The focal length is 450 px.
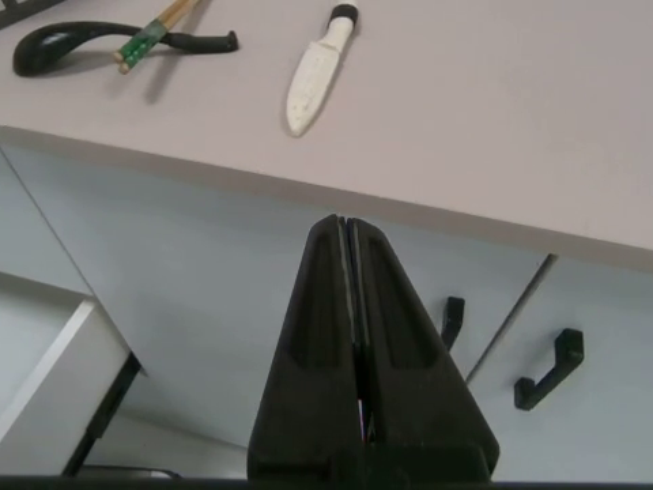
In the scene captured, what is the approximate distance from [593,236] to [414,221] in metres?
0.104

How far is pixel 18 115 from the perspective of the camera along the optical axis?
29.5 centimetres

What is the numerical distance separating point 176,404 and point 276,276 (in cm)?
50.8

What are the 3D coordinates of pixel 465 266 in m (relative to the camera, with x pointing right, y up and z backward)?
(0.103, -0.016, -0.332)

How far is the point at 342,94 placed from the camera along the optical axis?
1.090ft

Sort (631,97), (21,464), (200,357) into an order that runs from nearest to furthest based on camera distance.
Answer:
(631,97) → (21,464) → (200,357)

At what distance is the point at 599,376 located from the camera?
0.412 metres

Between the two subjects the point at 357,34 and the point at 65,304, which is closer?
the point at 357,34

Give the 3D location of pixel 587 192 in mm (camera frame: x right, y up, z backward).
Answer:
(165, 33, -287)

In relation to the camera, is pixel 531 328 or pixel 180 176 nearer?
pixel 180 176

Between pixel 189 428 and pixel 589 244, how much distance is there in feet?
2.706

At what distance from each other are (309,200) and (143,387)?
0.592 meters

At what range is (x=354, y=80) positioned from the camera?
13.59 inches

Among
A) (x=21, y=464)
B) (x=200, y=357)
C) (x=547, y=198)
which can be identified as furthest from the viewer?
(x=200, y=357)

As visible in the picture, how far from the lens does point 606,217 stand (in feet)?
0.905

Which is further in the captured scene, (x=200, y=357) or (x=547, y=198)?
(x=200, y=357)

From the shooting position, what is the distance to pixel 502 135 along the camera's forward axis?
1.033ft

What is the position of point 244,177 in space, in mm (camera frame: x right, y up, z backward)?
(-51, 42, -279)

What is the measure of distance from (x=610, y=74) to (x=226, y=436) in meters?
0.823

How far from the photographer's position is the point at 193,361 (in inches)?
23.33

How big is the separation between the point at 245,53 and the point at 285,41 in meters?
0.041

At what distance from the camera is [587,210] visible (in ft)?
0.912

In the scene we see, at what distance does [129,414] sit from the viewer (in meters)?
0.904
